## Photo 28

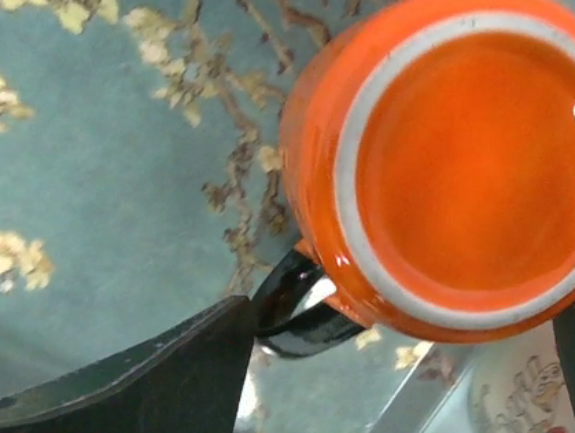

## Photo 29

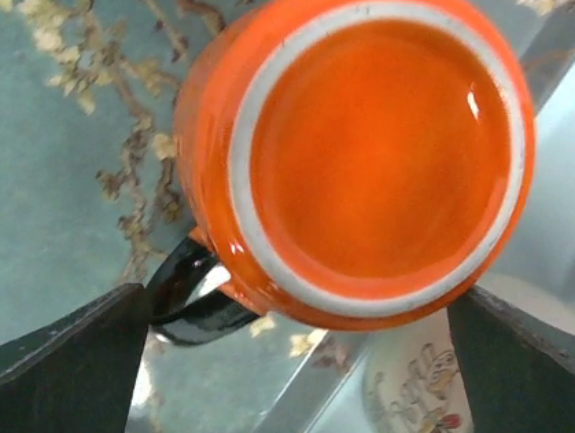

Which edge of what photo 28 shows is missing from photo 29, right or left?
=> left
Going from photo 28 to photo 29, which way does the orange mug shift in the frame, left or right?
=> left
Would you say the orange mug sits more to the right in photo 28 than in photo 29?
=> yes
